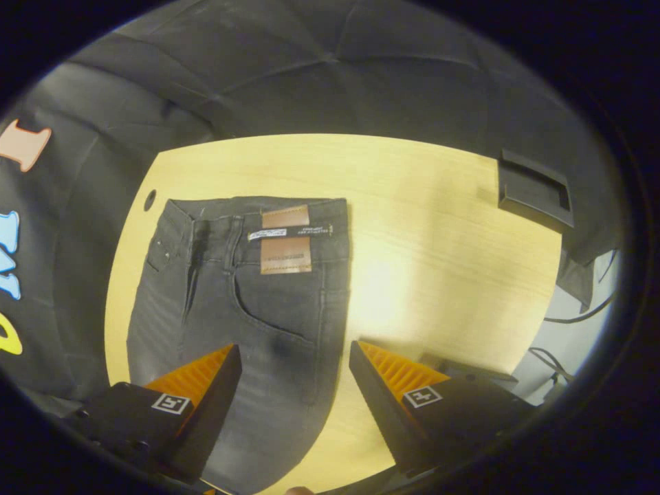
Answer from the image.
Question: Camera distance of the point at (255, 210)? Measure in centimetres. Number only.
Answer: 21.5

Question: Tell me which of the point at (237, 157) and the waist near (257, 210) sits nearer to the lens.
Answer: waist near (257, 210)

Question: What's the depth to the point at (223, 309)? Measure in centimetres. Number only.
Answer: 19.4

